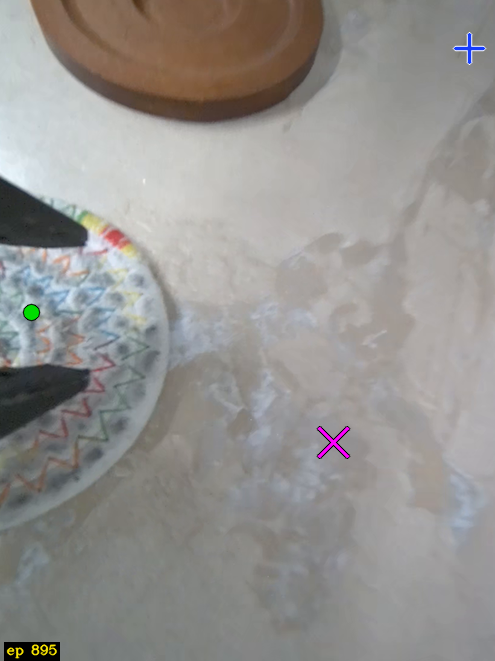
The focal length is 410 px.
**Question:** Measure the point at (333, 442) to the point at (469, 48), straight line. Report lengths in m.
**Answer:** 0.196 metres

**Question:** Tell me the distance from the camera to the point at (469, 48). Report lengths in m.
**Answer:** 0.182 metres

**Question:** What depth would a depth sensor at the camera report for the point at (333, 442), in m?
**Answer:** 0.133 metres

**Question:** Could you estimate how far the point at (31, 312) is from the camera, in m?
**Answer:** 0.131 metres

